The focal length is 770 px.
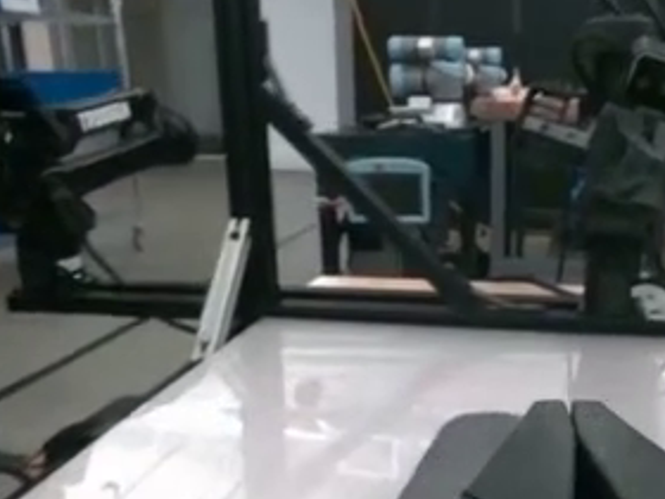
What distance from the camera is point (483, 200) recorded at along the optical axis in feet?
9.799

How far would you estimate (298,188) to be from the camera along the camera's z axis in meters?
4.623

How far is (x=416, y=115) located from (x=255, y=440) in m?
2.486

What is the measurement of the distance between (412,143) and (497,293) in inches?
81.55

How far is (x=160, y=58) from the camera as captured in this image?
527.7cm

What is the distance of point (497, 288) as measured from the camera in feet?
2.735

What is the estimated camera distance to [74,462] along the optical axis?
0.522 meters

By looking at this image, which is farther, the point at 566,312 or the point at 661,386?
the point at 566,312

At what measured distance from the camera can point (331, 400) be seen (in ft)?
1.948

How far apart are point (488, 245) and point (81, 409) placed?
1.564 meters

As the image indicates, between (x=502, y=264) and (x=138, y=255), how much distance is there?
200.7cm

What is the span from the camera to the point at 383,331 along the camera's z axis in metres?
0.743

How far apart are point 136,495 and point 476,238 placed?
262.2 centimetres

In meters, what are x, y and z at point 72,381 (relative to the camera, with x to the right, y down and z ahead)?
(-0.904, 0.477, 2.965)

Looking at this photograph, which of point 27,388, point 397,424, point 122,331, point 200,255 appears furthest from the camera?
point 200,255

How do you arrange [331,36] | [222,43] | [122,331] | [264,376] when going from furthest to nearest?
1. [331,36]
2. [122,331]
3. [222,43]
4. [264,376]

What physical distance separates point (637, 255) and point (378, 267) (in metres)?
2.331

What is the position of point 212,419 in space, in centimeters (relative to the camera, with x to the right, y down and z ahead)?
(-8.3, 12.2, 57.4)

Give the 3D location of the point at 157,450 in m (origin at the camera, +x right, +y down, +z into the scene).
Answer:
(-0.112, 0.133, 0.533)

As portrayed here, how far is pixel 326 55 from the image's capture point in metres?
5.228

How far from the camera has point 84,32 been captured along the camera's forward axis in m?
5.102

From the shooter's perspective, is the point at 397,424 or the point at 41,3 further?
the point at 41,3
